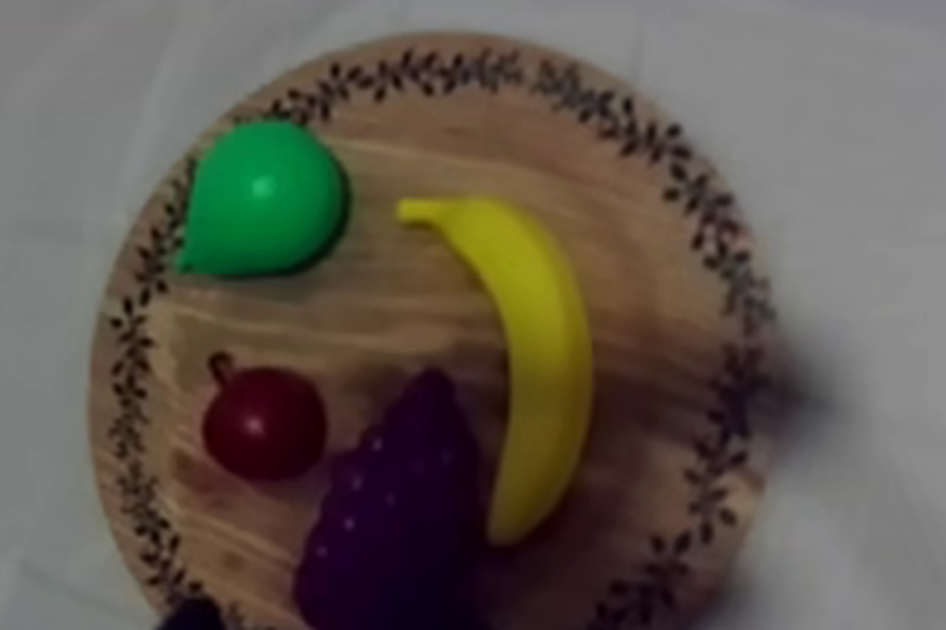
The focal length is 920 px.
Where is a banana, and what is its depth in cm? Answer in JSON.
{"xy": [496, 234], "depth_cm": 34.5}
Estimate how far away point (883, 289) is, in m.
0.32
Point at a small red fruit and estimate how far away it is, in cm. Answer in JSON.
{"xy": [265, 425], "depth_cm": 36.1}
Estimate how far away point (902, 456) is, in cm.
31.4
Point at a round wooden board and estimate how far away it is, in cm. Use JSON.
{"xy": [456, 114], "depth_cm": 38.6}
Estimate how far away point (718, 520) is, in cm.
32.6
